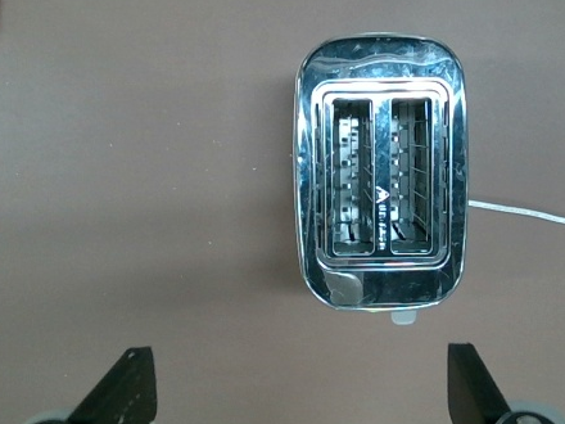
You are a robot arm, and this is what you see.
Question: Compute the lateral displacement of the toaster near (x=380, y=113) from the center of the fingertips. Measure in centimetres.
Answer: 5.4 right

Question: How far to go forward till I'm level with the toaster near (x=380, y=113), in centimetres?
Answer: 28.7

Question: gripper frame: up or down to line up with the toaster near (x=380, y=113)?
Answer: up

